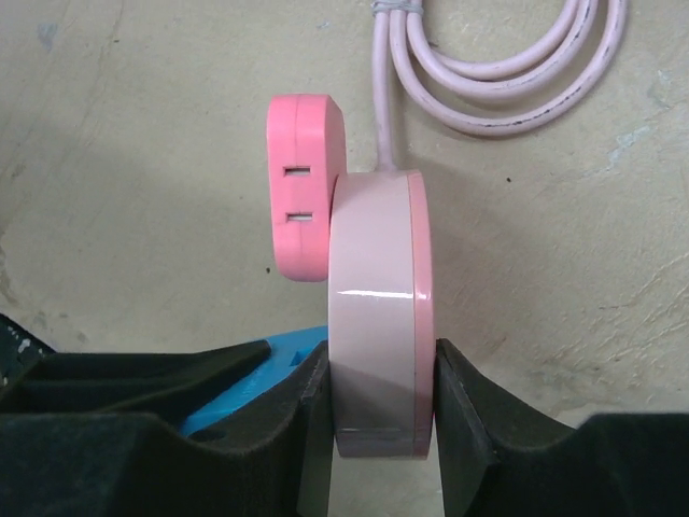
Q1. How far from the camera would you say point <477, 424> is (inches)? No need to be exact. Spell it out.
A1. Three inches

Q2. Find the depth of point <382, 70>. Use inches. No need to be exact. Spell it out.
A2. Nine inches

Q3. Ranking point <226, 289> and point <492, 360> by distance from the camera, which comes out farther?
A3. Point <226, 289>

